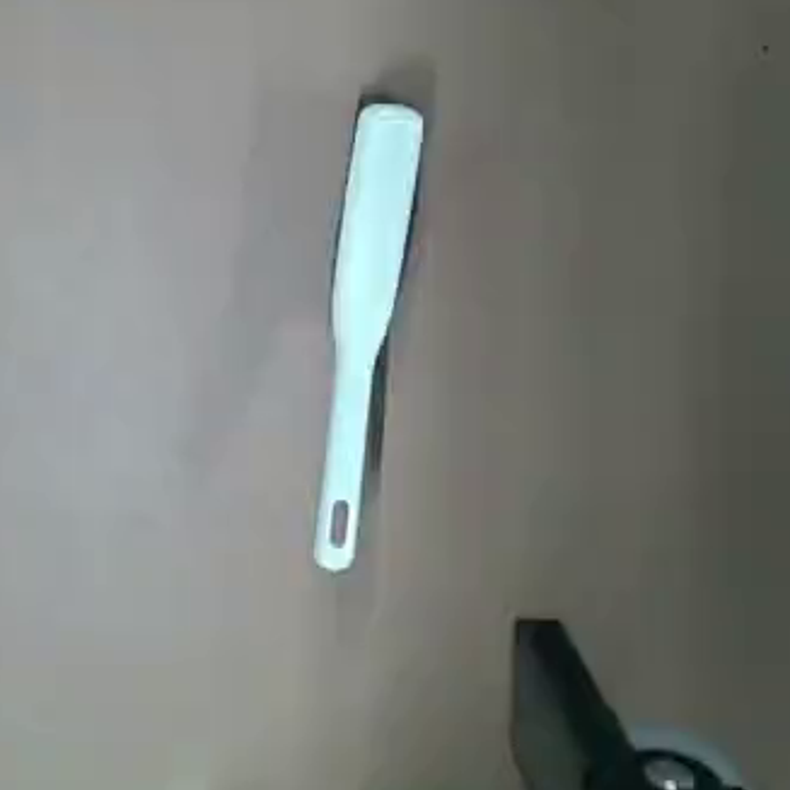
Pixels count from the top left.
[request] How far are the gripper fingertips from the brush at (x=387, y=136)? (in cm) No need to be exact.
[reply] 42 cm.
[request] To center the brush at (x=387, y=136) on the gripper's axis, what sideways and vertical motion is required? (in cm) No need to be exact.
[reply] Right by 6 cm / up by 11 cm.
